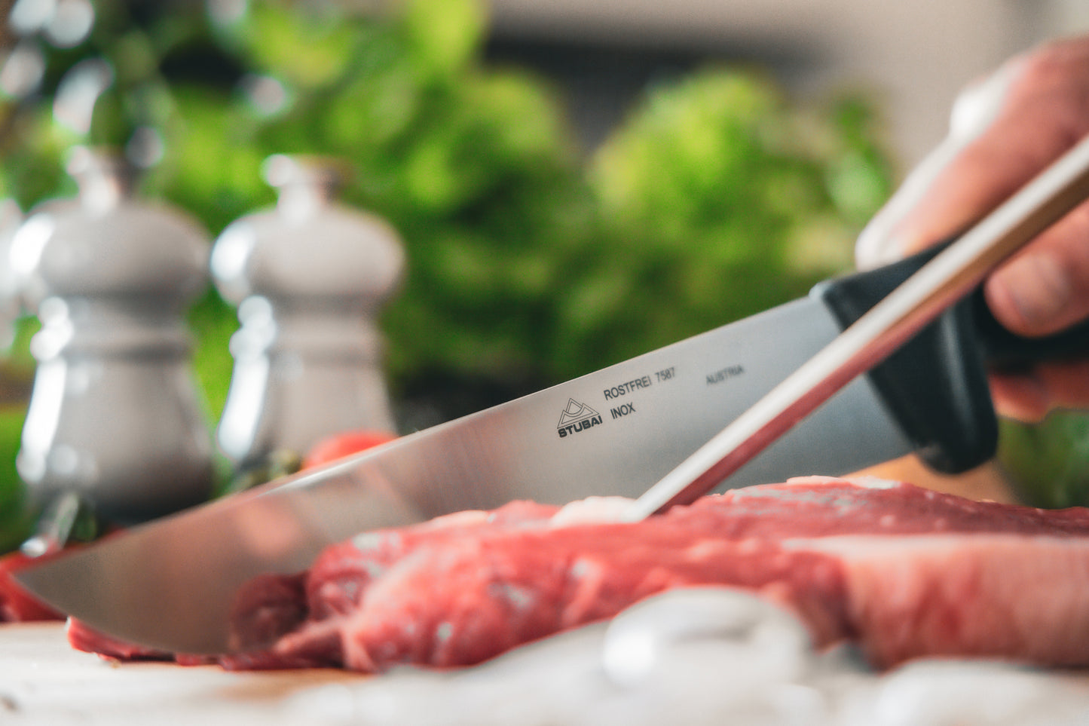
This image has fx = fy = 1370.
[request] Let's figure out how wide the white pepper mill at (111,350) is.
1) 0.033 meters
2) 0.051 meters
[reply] 2
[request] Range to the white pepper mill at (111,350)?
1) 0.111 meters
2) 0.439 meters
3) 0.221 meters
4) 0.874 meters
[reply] 2
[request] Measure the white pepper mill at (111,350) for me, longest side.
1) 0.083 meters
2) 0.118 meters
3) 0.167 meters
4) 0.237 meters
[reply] 2
